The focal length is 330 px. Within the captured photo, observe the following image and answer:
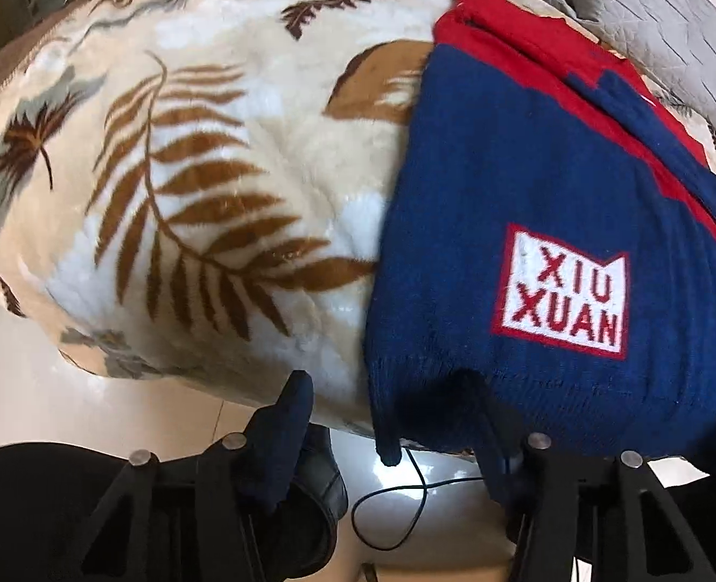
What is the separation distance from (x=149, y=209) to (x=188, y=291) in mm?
40

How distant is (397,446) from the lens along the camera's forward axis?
0.425ft

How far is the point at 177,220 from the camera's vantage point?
11.9cm

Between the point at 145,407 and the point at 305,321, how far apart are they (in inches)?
23.41

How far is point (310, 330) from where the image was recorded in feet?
0.408

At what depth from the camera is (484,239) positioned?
120 mm

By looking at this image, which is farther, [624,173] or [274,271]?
[624,173]

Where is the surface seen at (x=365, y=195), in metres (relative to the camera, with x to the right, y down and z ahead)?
(0.002, -0.037, 0.123)

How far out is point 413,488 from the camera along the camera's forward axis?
0.495m

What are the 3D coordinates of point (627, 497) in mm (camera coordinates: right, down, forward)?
(58, 46, 43)

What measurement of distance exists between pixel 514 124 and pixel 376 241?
10.6 cm

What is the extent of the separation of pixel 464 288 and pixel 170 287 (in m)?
0.120

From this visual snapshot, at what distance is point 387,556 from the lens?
438 mm

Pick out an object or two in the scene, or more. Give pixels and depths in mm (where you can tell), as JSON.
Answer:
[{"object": "cream leaf-print blanket", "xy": [196, 164], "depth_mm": 119}, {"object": "cable", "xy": [390, 510]}, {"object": "grey pillow", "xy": [660, 25]}]

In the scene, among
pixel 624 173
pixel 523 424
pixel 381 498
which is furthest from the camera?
pixel 381 498

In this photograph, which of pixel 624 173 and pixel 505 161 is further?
pixel 624 173

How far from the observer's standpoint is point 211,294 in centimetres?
12.6

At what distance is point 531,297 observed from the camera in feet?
0.384
